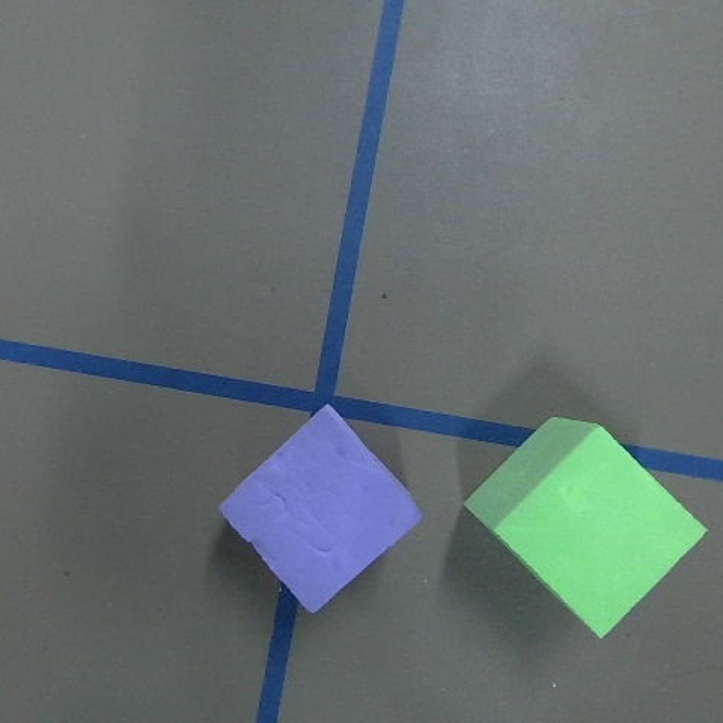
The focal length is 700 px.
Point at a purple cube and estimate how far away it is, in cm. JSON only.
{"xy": [321, 511], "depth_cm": 28.1}
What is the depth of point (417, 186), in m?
0.341
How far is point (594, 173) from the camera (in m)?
0.338
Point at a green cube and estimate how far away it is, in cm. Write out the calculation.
Location: (582, 523)
Opposite edges: (515, 449), (654, 585)
Apparent span = sqrt((654 - 515)^2 + (585 - 449)^2) = 194 px
Actual span: about 8.1 cm
Distance from the camera = focal length * actual span / apparent span = 700 * 8.1 / 194 = 29.2 cm
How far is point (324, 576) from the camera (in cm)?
28.0
